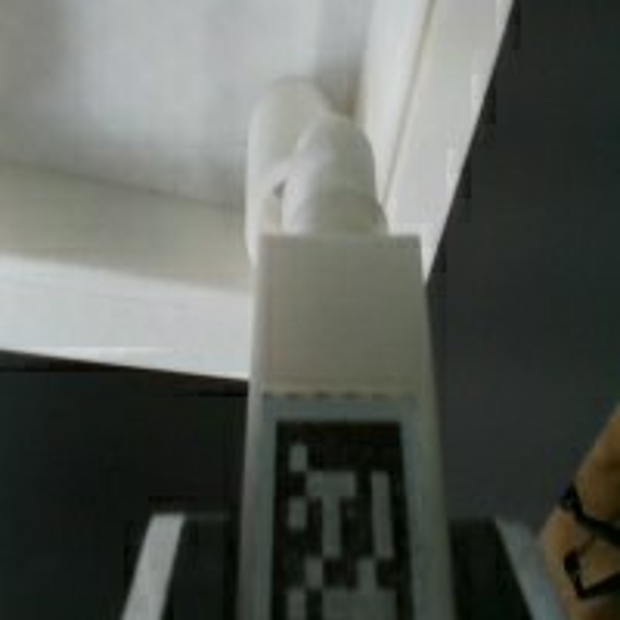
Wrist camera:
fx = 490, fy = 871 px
Input: Farther one, pixel 593,168 or pixel 305,85? Answer in JSON.
Output: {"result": "pixel 593,168"}
Input: Estimate the distance from the camera to pixel 522,106. Measure in centimetres. Answer in JSON.
Output: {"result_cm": 17.8}
Input: Which is closest to the camera between pixel 556,17 and pixel 389,100? Answer in JSON.
Output: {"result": "pixel 389,100"}
Input: Find out if pixel 13,75 is farther than 11 centimetres from the camera
Answer in JSON.
Output: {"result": true}
